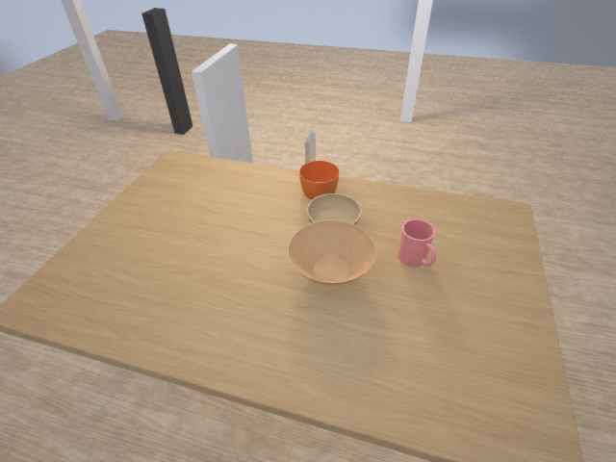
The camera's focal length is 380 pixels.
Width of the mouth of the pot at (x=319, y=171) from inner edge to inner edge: 116 mm
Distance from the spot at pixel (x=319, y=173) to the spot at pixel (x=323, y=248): 328 mm
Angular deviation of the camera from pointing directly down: 48°
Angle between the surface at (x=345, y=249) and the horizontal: 46°
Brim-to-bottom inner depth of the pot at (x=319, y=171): 70 mm
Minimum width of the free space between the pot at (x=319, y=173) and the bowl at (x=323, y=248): 171 mm
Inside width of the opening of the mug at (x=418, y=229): 69 mm
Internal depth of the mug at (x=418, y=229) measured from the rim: 91 mm
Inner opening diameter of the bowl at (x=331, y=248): 201 mm
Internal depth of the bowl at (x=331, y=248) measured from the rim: 73 mm
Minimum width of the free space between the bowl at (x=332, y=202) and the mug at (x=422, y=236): 127 mm
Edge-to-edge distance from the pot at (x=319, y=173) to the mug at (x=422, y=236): 270 mm
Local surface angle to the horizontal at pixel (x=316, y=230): 57°
